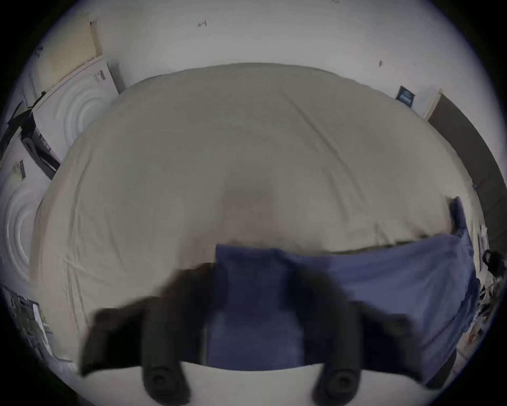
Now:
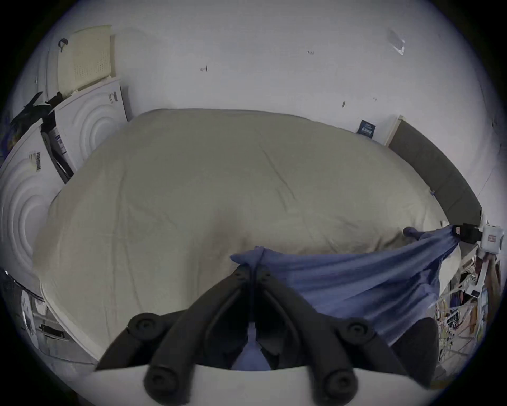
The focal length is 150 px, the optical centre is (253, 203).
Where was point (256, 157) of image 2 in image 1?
[275, 108]
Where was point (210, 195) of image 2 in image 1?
[181, 181]
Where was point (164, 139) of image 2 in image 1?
[146, 103]
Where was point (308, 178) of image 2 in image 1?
[367, 147]
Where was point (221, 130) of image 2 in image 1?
[223, 81]
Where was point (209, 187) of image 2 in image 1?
[183, 164]
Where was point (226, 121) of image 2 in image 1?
[232, 72]
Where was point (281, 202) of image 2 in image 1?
[331, 196]
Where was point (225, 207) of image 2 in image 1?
[205, 208]
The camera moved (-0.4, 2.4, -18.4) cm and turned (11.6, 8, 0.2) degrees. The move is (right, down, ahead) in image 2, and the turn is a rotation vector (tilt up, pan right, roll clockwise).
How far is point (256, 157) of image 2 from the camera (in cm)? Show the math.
In image 1: (275, 108)
Lens distortion: too large to triangulate
Estimated depth: about 44.0 cm
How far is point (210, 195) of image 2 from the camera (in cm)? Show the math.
In image 1: (181, 181)
Lens distortion: too large to triangulate
Estimated depth: about 32.4 cm
